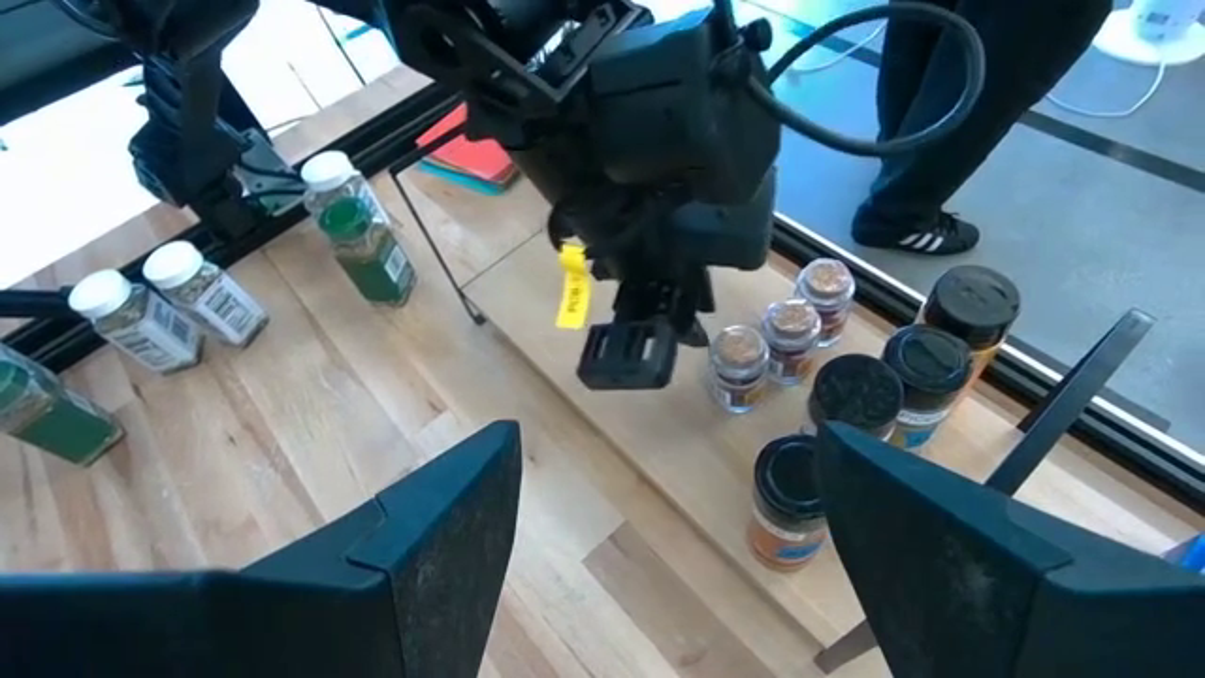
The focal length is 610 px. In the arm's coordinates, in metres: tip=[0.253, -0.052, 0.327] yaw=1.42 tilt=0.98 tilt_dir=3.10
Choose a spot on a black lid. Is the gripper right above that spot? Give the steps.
Black lid: at (972, 307)
Spot straight below the gripper: (712, 676)
Offset right in the picture ≈ 0.158 m
Offset up in the picture ≈ 0.160 m
Picture right, in the arm's axes = (cos(yaw), sin(yaw)) = (cos(1.42), sin(1.42)) = (0.150, 0.989)
Picture up, in the arm's axes = (-sin(yaw), cos(yaw)) = (-0.989, 0.150)
Move = offset right · picture right + offset up · picture up = 0.158 · (0.150, 0.989) + 0.160 · (-0.989, 0.150) = (-0.135, 0.180) m
Target = tip + move = (0.253, -0.052) + (-0.135, 0.180) = (0.118, 0.128) m
Distance to move = √((-0.135)² + 0.180²) = 0.225 m
Lined up (within 0.02 m)? 0.225 ≥ 0.02, so no
